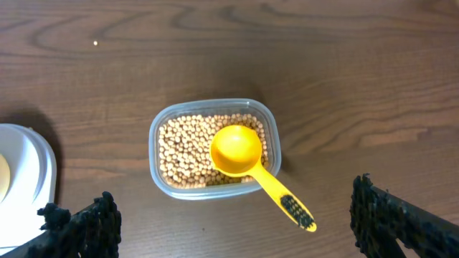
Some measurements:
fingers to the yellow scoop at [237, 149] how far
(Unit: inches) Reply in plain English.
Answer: From the fingertips, the distance to the yellow scoop at [237, 149] comes to 7.9 inches.
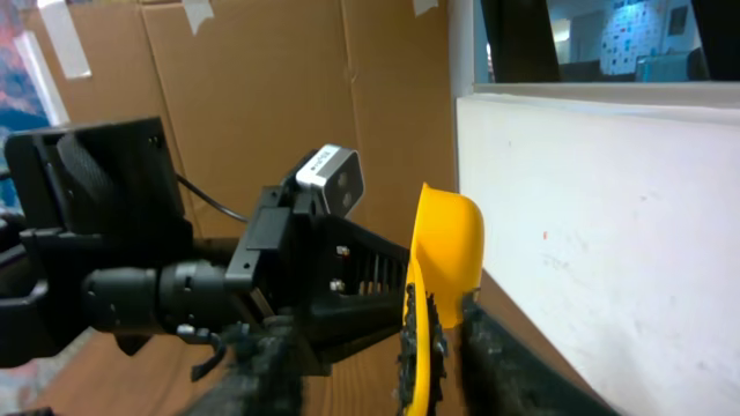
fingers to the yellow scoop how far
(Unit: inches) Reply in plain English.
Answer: From the fingertips, the distance to the yellow scoop comes to 2.6 inches.
